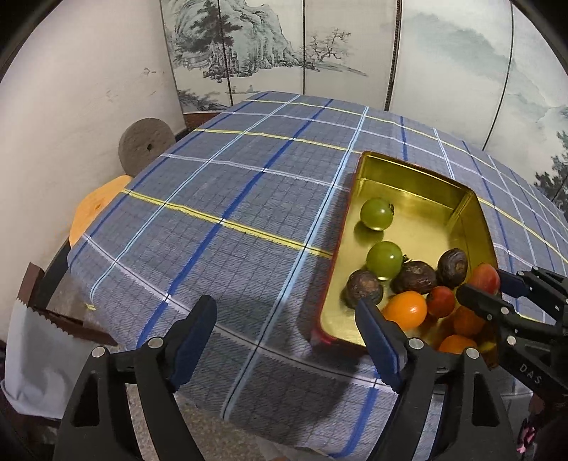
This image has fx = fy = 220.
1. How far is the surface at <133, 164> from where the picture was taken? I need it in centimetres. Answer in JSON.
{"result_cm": 114.1}
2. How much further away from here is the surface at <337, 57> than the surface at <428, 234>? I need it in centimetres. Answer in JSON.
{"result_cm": 48.6}
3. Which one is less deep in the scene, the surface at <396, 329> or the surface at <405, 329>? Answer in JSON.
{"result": "surface at <396, 329>"}
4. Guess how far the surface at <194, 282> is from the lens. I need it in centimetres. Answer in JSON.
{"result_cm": 20.1}
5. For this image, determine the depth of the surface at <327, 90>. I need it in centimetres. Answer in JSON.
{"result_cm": 88.4}
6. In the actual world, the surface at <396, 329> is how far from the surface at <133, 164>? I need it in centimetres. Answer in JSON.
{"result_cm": 159.7}
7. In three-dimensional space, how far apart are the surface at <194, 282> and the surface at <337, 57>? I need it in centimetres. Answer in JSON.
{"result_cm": 107.0}
